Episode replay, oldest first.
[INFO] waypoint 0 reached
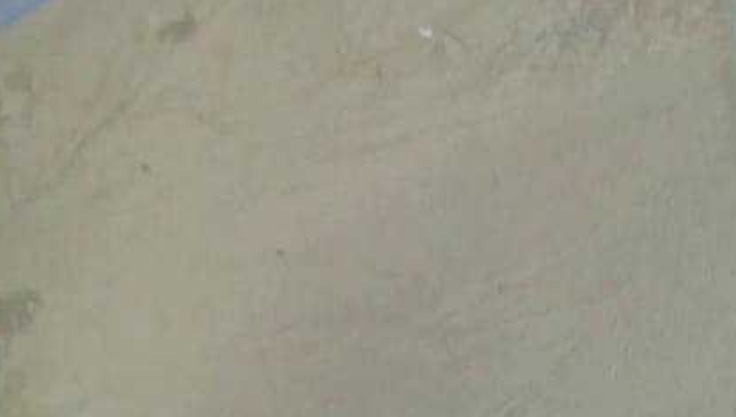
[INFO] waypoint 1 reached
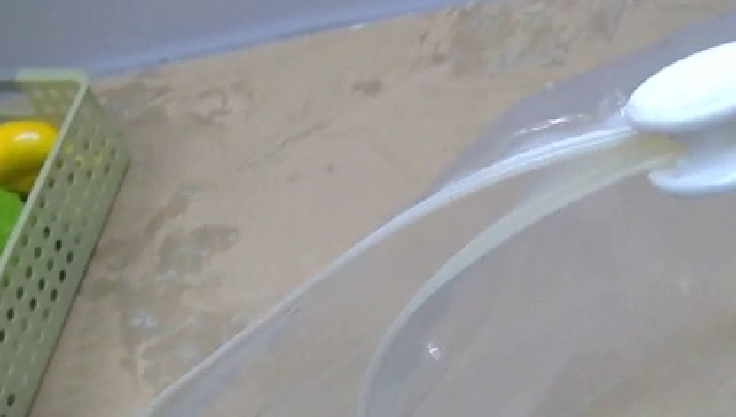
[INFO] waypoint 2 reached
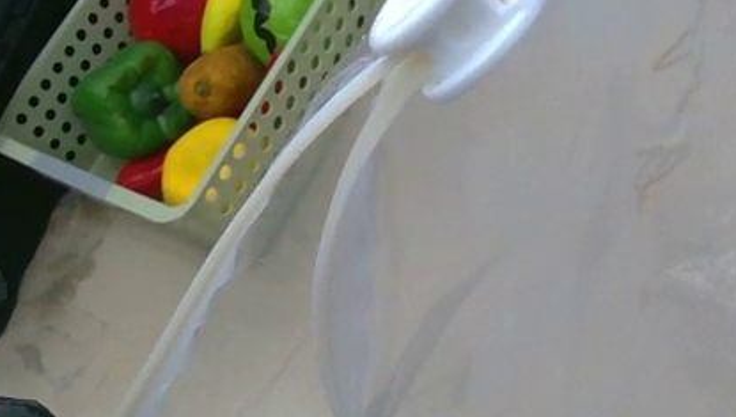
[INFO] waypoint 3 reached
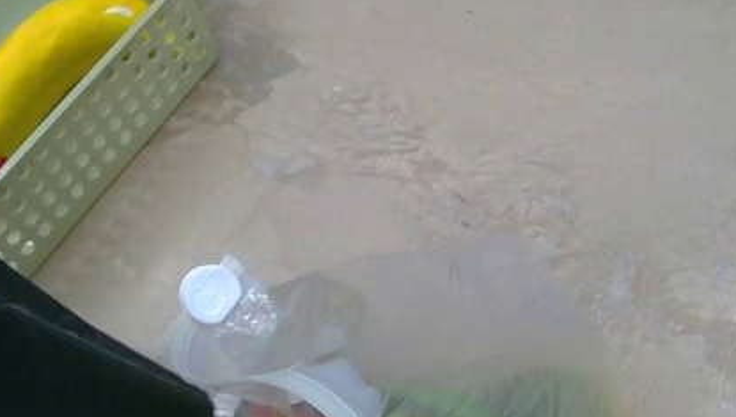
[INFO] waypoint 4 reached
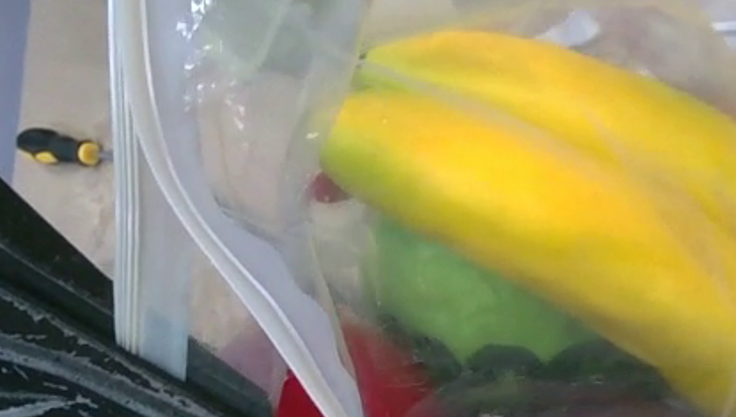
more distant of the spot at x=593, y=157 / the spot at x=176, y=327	spot at x=593, y=157
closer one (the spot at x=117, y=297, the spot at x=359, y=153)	spot at x=117, y=297
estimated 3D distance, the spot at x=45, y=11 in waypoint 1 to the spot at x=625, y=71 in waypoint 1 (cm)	45.5
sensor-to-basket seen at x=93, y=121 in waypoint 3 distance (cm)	44.8
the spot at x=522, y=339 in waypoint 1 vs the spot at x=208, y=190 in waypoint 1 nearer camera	spot at x=522, y=339 in waypoint 1
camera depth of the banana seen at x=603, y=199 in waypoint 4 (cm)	17.3
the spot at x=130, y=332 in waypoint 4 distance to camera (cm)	12.9
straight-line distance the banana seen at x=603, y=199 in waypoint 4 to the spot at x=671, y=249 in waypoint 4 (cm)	2.1
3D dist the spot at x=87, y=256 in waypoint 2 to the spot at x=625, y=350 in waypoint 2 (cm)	37.7
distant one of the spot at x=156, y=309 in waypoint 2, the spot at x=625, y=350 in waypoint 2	spot at x=156, y=309 in waypoint 2
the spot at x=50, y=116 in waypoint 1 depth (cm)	58.0
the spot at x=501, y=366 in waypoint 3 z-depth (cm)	40.3
